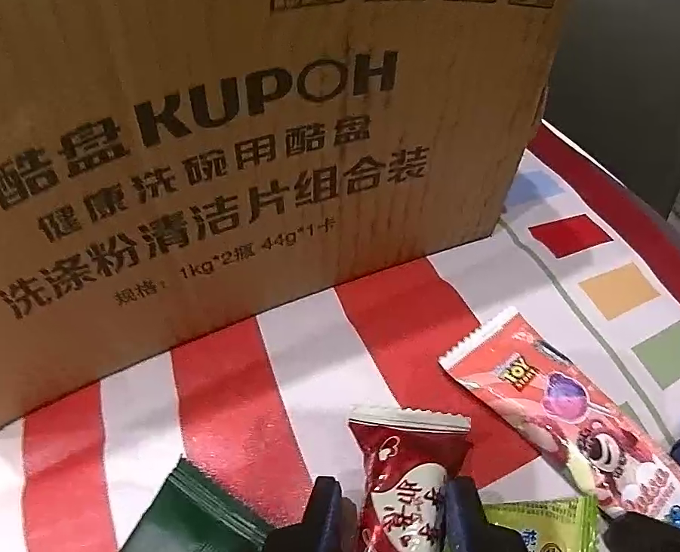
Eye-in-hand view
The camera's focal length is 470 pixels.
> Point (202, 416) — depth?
Roughly 0.139 m from the viewpoint.
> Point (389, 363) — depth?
Roughly 0.151 m from the viewpoint.
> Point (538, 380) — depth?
Roughly 0.136 m from the viewpoint.
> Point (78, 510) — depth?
Roughly 0.117 m from the viewpoint.
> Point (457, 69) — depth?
Roughly 0.117 m from the viewpoint.
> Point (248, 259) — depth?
Roughly 0.141 m from the viewpoint.
